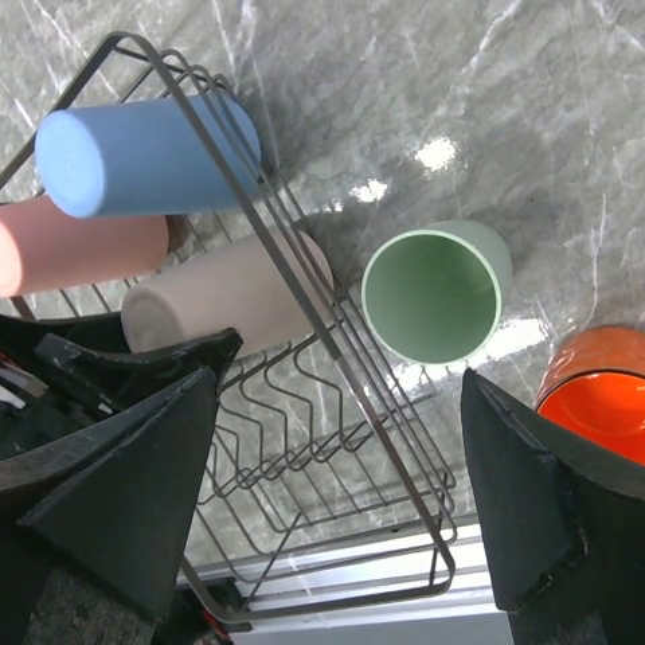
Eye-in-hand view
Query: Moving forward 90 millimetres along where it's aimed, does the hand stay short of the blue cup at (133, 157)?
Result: yes
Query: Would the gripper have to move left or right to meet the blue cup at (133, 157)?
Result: left
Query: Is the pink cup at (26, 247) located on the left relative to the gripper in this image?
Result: yes
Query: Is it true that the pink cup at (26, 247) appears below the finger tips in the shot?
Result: no
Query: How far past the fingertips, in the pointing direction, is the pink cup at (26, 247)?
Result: 181 millimetres
